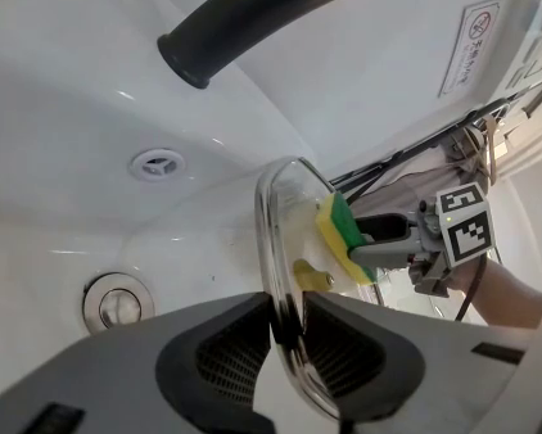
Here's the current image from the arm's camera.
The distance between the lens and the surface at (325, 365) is 83 mm.
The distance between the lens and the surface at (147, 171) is 99 mm.
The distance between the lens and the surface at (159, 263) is 173 mm.
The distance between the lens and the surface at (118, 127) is 68 mm.
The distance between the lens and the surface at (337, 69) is 219 mm.
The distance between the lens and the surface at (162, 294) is 166 mm.
